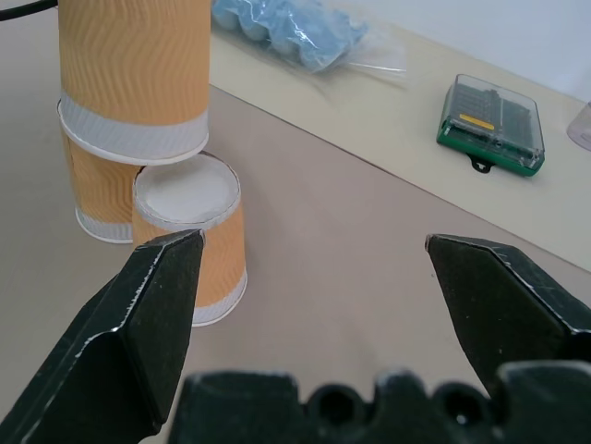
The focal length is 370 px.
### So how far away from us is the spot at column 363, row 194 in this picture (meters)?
Its depth is about 0.34 m.

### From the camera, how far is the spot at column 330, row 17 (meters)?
0.51 m from the camera.

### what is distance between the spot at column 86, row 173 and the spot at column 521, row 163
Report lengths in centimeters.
Around 43 cm.

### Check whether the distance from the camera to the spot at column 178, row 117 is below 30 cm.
yep

